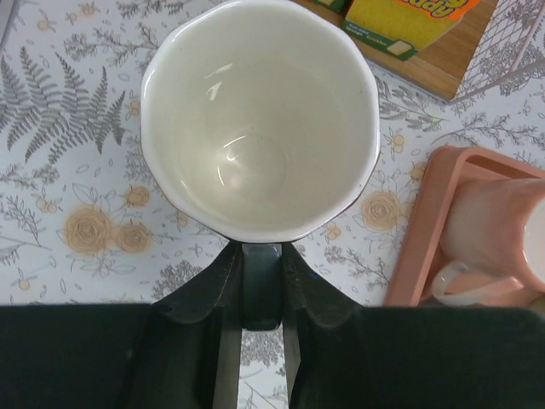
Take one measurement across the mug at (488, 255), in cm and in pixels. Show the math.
Physical span ≈ 9.5 cm
Edges: (488, 181), (488, 297)
Span in pixels = 297 - 181 = 116 px
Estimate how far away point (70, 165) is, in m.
0.30
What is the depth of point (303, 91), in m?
0.13
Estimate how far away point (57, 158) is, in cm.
30.3
